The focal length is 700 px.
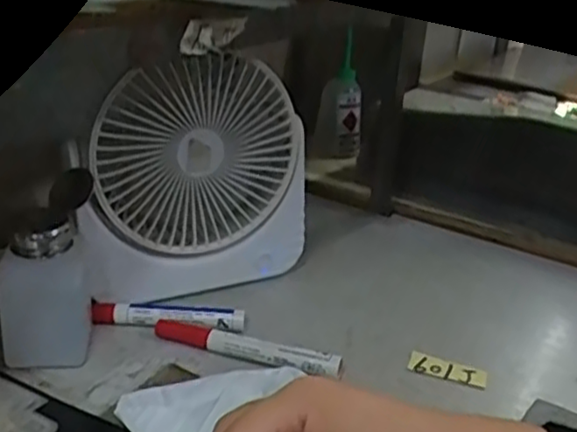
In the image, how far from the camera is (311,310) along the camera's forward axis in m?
0.595

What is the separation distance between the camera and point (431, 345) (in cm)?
54.6

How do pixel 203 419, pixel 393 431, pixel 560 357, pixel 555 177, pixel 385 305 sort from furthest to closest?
pixel 555 177
pixel 385 305
pixel 560 357
pixel 203 419
pixel 393 431

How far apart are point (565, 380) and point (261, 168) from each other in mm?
294

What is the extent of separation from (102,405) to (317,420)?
0.195 metres

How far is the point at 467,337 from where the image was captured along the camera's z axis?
55.8 centimetres

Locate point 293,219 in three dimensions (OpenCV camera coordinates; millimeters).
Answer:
(5, 3, 610)

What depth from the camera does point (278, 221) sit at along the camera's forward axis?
60.3 cm

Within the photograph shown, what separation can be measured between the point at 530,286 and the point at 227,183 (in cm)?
28.9

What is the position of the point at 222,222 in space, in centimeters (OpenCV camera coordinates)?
(-5.4, 0.5, 58.1)

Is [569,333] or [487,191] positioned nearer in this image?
[569,333]

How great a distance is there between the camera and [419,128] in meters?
0.832

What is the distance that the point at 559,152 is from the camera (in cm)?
67.9

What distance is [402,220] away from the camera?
75.2 cm

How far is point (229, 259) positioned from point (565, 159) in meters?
0.335

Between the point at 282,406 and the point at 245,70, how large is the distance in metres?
0.281

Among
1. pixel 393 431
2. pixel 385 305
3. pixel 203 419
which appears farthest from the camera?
pixel 385 305

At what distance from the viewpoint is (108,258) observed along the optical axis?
0.547 m

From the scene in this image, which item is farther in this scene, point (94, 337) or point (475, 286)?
point (475, 286)

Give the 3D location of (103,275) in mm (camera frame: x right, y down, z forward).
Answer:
(-142, 46, 549)

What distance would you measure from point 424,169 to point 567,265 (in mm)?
207

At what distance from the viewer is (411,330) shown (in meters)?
0.563

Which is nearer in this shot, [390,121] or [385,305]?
[385,305]
